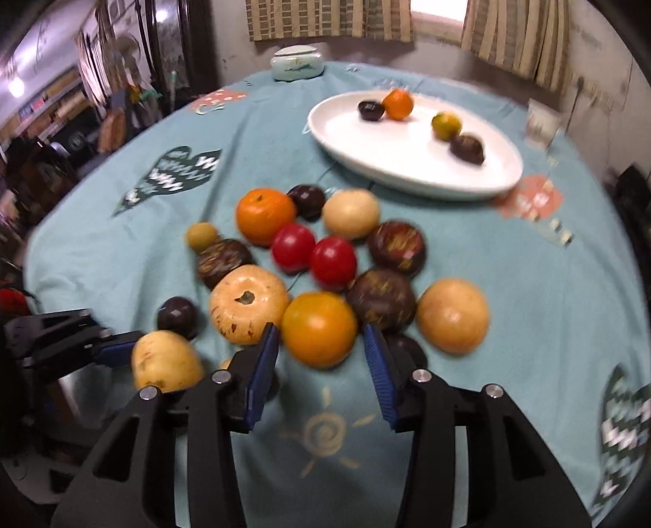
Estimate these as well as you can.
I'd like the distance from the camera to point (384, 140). 266 millimeters
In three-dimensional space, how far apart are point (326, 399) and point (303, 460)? 37 millimeters
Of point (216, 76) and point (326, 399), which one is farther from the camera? point (216, 76)
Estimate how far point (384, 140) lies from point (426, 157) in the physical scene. 55 millimeters
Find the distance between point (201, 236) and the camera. 171 millimeters
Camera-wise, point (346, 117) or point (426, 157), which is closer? point (426, 157)
